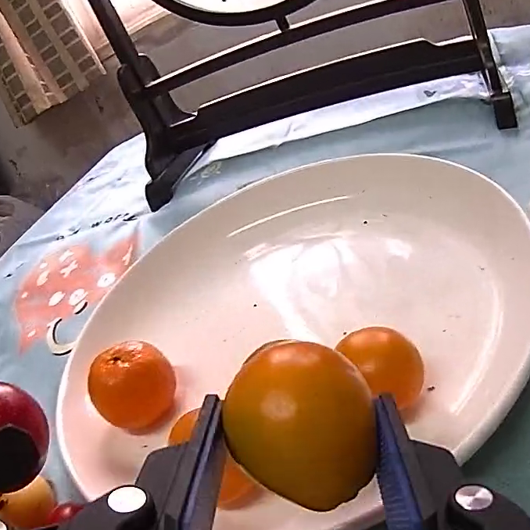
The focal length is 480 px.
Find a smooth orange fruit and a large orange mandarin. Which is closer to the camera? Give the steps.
Smooth orange fruit: at (298, 410), depth ≈ 10.2 cm
Large orange mandarin: at (388, 360), depth ≈ 17.2 cm
Comparison: 10.2 < 17.2
Closer: smooth orange fruit
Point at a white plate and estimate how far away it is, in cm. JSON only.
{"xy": [419, 247], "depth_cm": 26.0}
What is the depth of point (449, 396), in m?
0.18
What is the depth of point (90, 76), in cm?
105.6
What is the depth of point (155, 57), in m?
1.08
